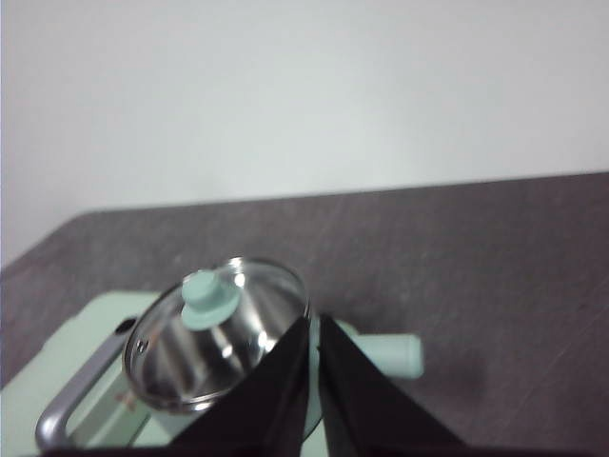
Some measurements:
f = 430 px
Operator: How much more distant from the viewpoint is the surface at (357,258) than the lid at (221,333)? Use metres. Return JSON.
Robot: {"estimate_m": 0.290}
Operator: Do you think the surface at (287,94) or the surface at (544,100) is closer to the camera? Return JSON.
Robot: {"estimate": "surface at (544,100)"}
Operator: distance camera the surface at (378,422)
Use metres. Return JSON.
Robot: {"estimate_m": 0.072}
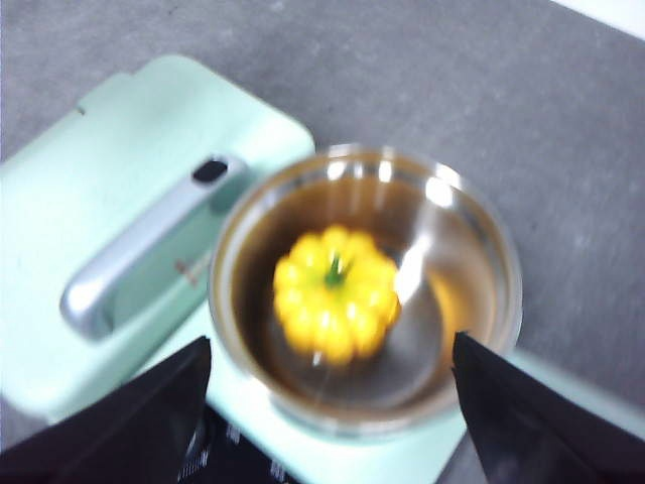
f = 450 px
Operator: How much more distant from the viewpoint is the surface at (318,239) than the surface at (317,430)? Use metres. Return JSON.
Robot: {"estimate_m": 0.078}
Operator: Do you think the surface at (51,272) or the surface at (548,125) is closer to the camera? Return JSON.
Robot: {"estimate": "surface at (51,272)"}
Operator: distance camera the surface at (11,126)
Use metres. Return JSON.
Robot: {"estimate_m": 0.448}
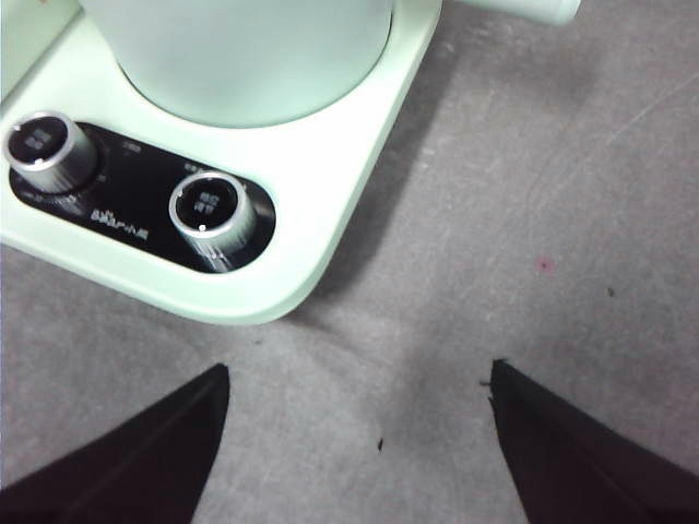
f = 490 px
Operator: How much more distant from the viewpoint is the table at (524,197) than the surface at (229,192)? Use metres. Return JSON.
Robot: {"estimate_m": 0.082}
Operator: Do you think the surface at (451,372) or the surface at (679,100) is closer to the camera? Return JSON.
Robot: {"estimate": "surface at (451,372)"}
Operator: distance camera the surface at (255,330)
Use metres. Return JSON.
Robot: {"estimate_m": 0.265}
